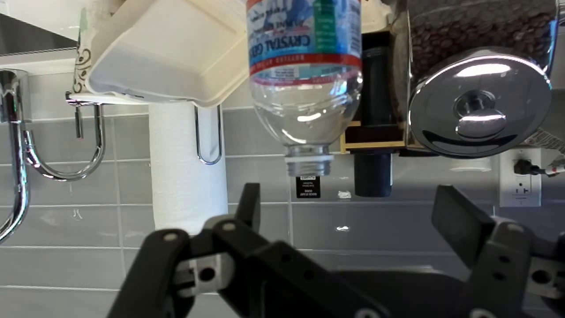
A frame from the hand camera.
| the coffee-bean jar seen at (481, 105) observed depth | 31.9 cm |
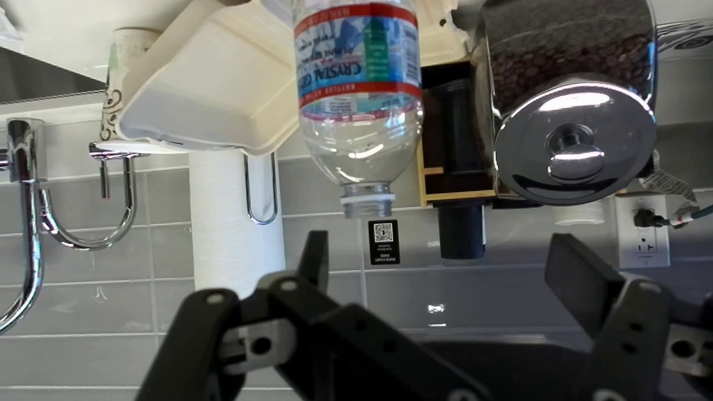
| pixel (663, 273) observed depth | 61.8 cm |
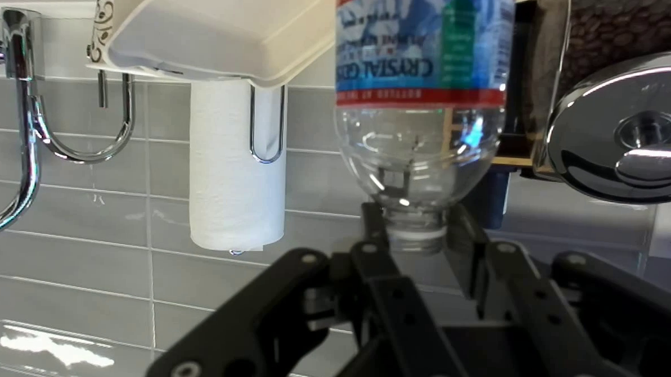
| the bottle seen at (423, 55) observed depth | 12.7 cm |
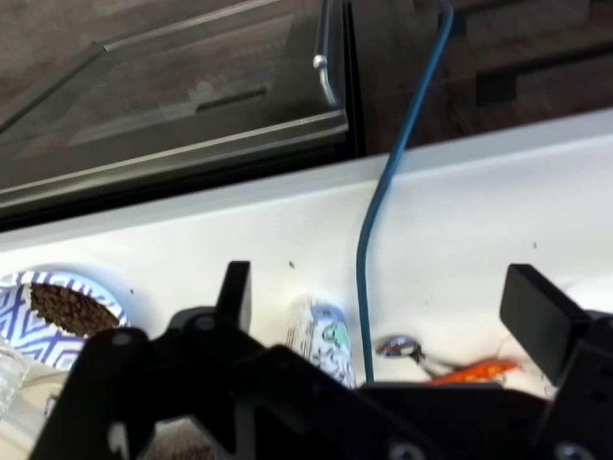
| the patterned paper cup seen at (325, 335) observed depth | 41.5 cm |
